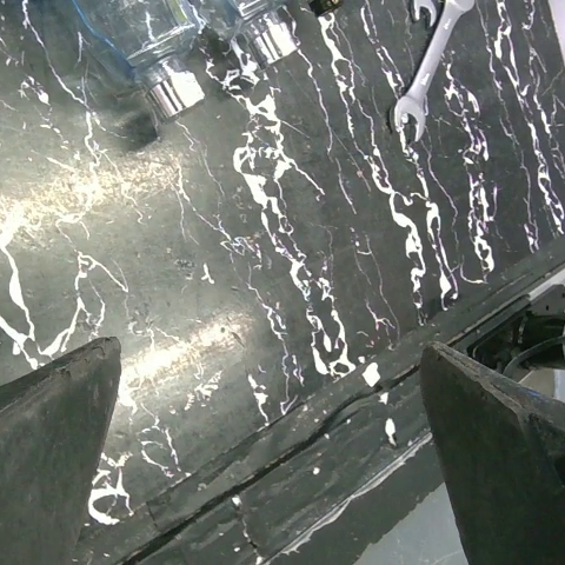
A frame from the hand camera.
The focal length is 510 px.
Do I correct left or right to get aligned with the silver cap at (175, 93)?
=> Left
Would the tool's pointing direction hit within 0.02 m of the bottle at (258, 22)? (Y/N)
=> N
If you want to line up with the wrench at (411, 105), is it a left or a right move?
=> Right
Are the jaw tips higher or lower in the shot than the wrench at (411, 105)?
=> Lower
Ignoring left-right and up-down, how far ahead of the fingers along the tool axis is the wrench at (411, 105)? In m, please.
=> 0.383 m
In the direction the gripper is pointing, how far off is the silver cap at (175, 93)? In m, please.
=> 0.217 m
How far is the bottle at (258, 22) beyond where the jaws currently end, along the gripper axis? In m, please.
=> 0.293 m
